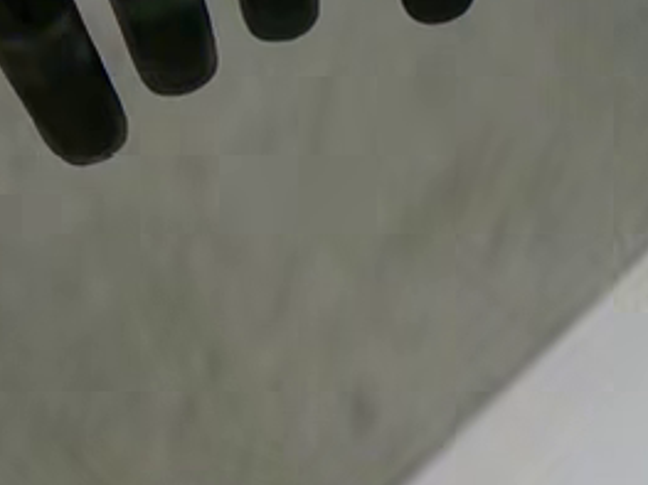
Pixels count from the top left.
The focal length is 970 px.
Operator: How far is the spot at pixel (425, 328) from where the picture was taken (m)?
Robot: 0.79 metres
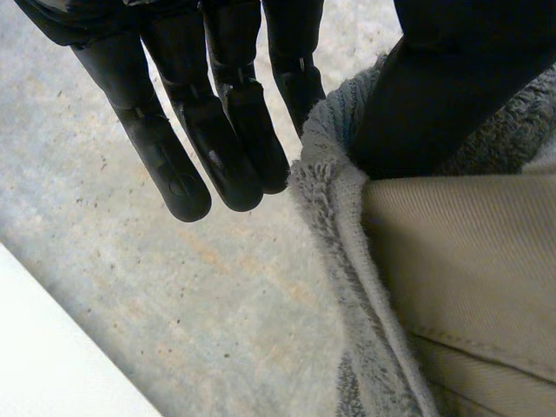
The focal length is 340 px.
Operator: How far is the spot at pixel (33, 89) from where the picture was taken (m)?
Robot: 0.70 metres
